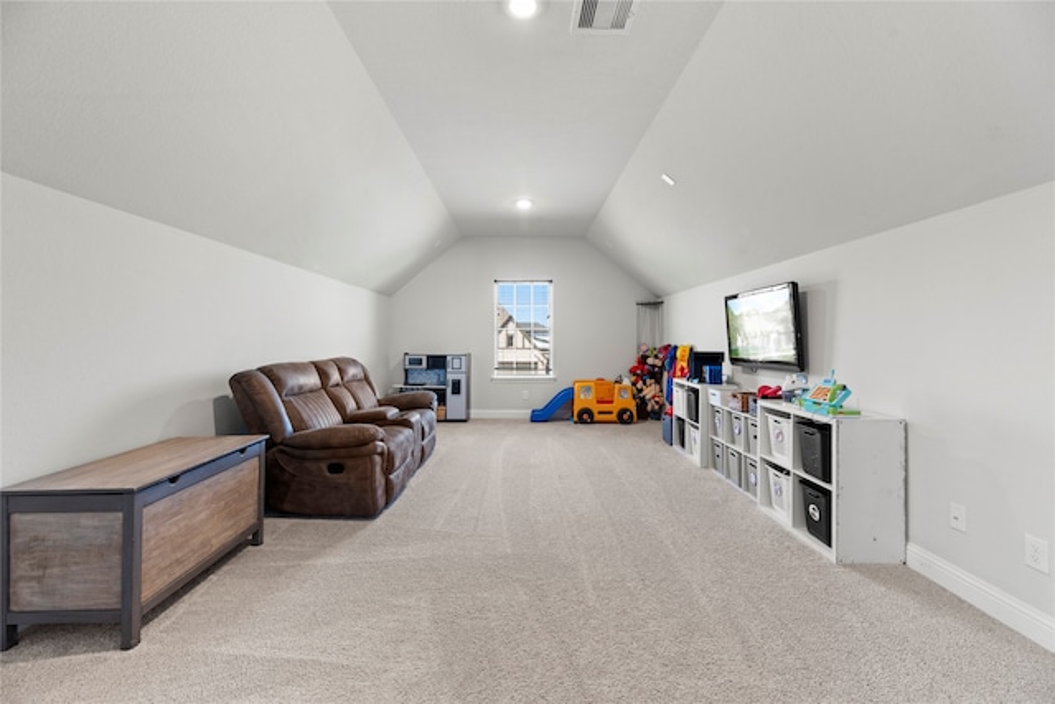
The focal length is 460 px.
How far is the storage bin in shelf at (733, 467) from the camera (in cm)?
405.1
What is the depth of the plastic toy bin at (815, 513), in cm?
276.0
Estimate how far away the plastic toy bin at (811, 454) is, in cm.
274.8
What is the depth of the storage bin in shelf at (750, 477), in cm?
371.6
